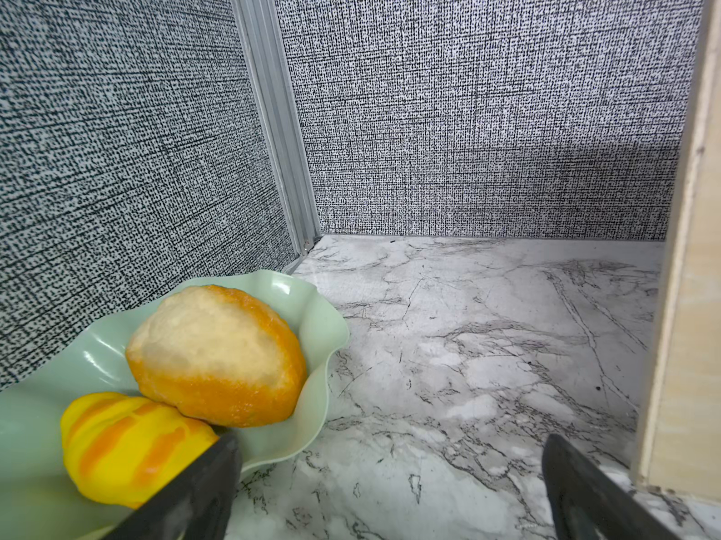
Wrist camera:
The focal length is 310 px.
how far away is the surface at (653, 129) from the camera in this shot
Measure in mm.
362 millimeters
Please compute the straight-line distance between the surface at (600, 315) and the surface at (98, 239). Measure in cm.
46.0 centimeters
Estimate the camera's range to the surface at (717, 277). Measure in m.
0.109 meters
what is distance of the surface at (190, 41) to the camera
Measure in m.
0.347 meters
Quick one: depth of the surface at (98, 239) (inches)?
10.9 inches
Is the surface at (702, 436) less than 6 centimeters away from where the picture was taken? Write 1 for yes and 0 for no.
0
